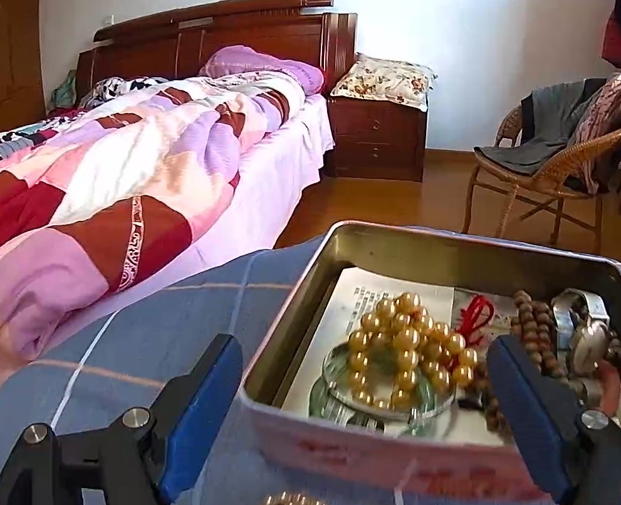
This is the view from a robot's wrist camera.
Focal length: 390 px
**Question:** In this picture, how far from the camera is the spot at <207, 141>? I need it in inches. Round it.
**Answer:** 32 inches or so.

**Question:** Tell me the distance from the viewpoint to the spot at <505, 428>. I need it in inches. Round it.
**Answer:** 6 inches or so.

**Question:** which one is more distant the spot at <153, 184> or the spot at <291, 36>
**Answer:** My answer is the spot at <291, 36>.

